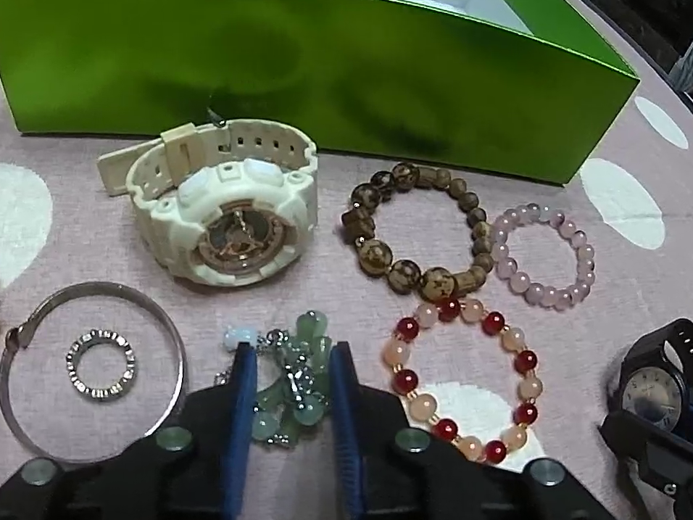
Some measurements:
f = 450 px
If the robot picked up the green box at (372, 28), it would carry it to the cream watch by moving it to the left in the frame.
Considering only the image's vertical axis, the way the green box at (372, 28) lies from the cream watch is up.
